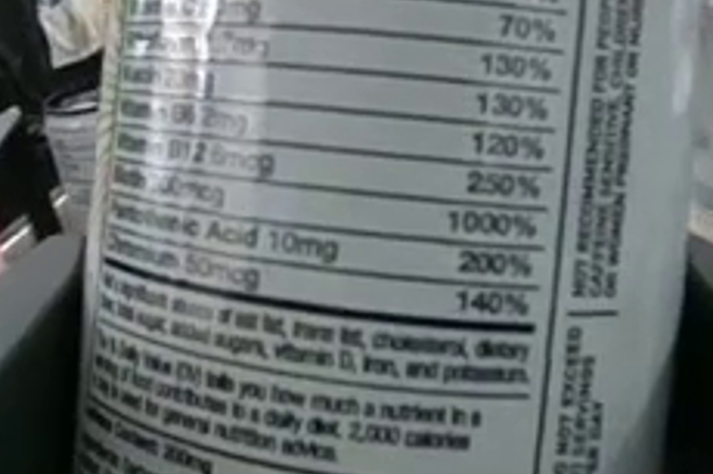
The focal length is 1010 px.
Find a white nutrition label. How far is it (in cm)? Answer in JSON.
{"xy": [379, 190], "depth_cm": 6.7}
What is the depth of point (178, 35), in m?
0.07
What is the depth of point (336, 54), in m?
0.07
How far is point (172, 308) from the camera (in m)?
0.07
